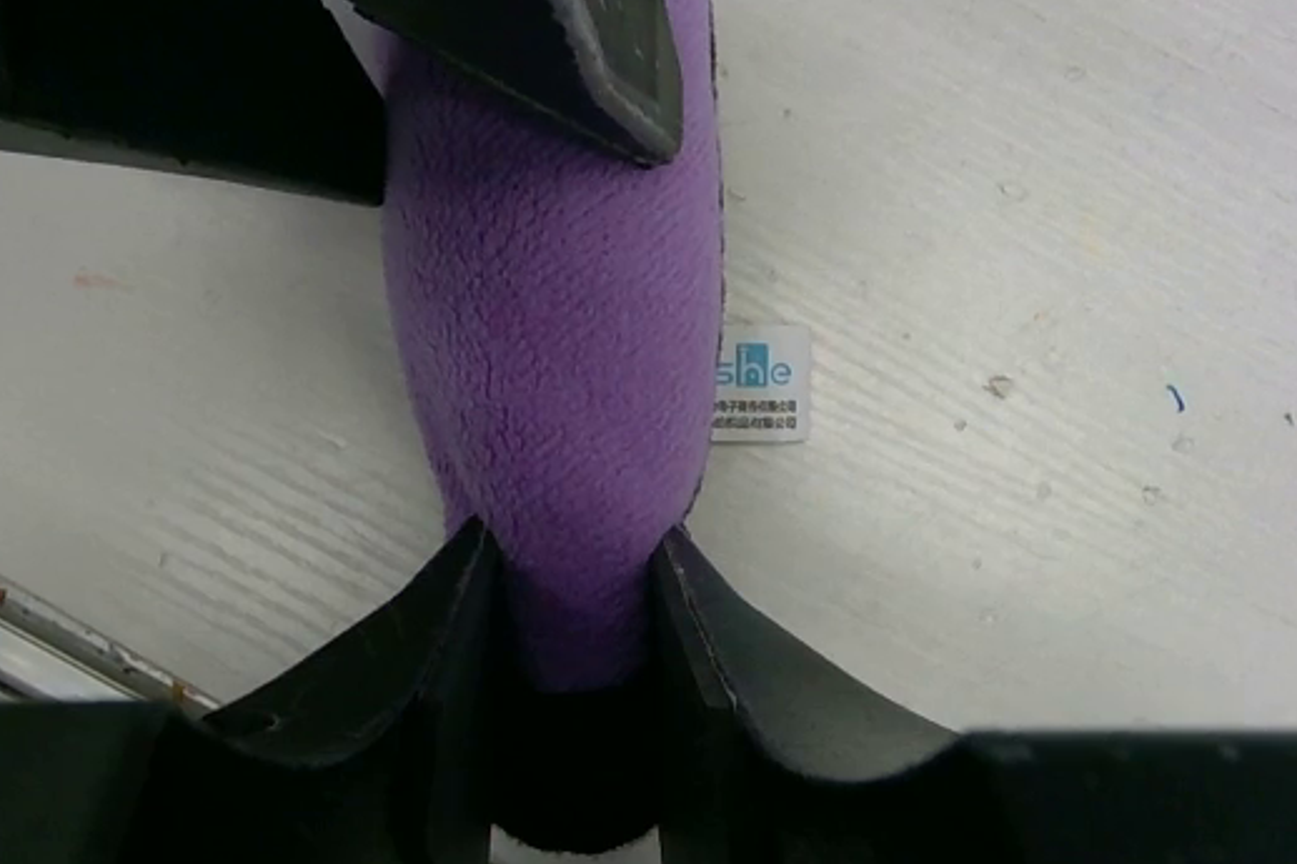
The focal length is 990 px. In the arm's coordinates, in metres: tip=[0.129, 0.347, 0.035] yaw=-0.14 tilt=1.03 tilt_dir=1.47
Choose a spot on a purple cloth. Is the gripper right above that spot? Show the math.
Purple cloth: pixel (549, 266)
Spot straight below the gripper: (574, 544)
Gap right in the image ≈ -0.001 m
Gap up in the image ≈ 0.034 m
Image right, in the arm's axes = (cos(yaw), sin(yaw)) = (cos(-0.14), sin(-0.14)) = (0.990, -0.140)
Image up, in the arm's axes = (-sin(yaw), cos(yaw)) = (0.140, 0.990)
Move = gap right × image right + gap up × image up = -0.001 × (0.990, -0.140) + 0.034 × (0.140, 0.990) = (0.004, 0.034) m
Target = tip + move = (0.129, 0.347) + (0.004, 0.034) = (0.133, 0.381) m
Length of the move = √(0.004² + 0.034²) = 0.034 m
Lined up (within 0.02 m)? 0.034 ≥ 0.02, so no
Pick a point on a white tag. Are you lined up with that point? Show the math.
White tag: pixel (767, 361)
Spot straight below the gripper: (574, 544)
Gap right in the image ≈ 0.033 m
Gap up in the image ≈ 0.033 m
Image right, in the arm's axes = (cos(yaw), sin(yaw)) = (cos(-0.14), sin(-0.14)) = (0.990, -0.140)
Image up, in the arm's axes = (-sin(yaw), cos(yaw)) = (0.140, 0.990)
Move = gap right × image right + gap up × image up = 0.033 × (0.990, -0.140) + 0.033 × (0.140, 0.990) = (0.037, 0.028) m
Target = tip + move = (0.129, 0.347) + (0.037, 0.028) = (0.166, 0.375) m
Length of the move = √(0.037² + 0.028²) = 0.046 m
Lined up (within 0.02 m)? 0.046 ≥ 0.02, so no
